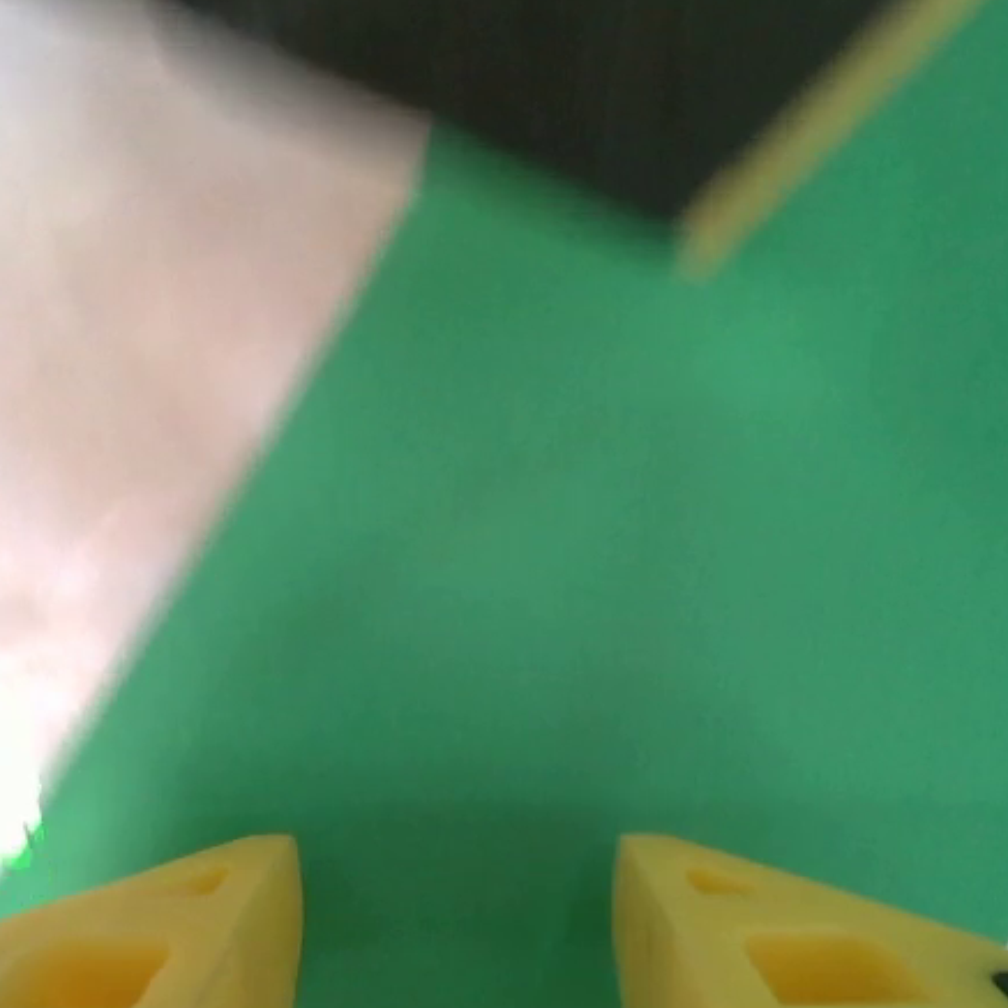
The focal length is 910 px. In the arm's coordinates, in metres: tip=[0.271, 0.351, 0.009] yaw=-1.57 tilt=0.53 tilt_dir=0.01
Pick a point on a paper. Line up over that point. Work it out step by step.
Paper: pixel (686, 619)
Going straight down, the gripper lands at: (461, 866)
Offset right in the picture: about 0.024 m
Offset up in the picture: about 0.027 m
Picture right, in the arm's axes = (cos(yaw), sin(yaw)) = (cos(-1.57), sin(-1.57)) = (0.001, -1.000)
Picture up, in the arm's axes = (-sin(yaw), cos(yaw)) = (1.000, 0.001)
Move = offset right * picture right + offset up * picture up = 0.024 * (0.001, -1.000) + 0.027 * (1.000, 0.001) = (0.027, -0.024) m
New position = tip + move = (0.271, 0.351) + (0.027, -0.024) = (0.298, 0.327) m
Distance to move = sqrt(0.027^2 + (-0.024)^2) = 0.036 m
Lined up to begin with (within 0.02 m)? 0.036 >= 0.02, so no
